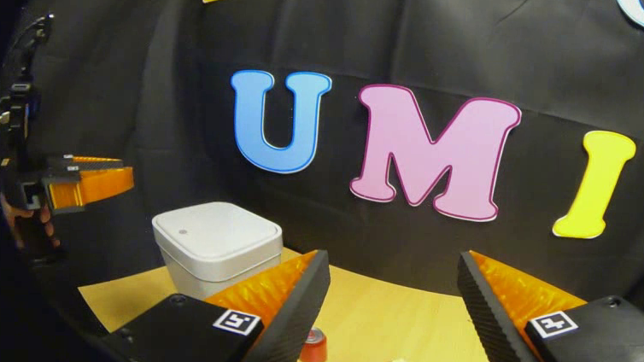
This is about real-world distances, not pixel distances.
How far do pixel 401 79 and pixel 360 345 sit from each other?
0.733 meters

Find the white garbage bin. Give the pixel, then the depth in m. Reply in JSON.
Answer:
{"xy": [218, 245], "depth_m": 0.456}

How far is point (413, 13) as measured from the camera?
50.3 cm

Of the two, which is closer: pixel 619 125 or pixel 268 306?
pixel 268 306

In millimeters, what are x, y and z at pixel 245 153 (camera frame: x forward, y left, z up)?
(831, 243, 91)

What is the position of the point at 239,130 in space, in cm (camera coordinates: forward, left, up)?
(81.5, 26.4, 16.9)

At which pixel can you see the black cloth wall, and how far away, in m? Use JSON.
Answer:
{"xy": [537, 61], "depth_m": 0.398}

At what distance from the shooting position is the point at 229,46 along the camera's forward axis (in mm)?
754

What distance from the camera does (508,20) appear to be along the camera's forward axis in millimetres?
399

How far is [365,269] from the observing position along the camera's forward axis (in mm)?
793

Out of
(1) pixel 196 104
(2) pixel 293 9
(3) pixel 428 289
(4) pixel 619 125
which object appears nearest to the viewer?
(4) pixel 619 125

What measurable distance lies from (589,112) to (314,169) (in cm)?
72.3

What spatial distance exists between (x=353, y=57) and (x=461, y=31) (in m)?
0.278

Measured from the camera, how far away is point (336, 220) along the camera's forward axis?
0.769 metres

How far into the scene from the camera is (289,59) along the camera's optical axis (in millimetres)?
667

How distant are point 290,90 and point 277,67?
3.60 inches

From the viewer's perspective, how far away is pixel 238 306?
0.332ft

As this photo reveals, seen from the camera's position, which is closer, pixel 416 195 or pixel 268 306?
pixel 268 306

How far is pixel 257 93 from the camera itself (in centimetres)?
73.8

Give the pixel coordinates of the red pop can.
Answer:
(313,347)
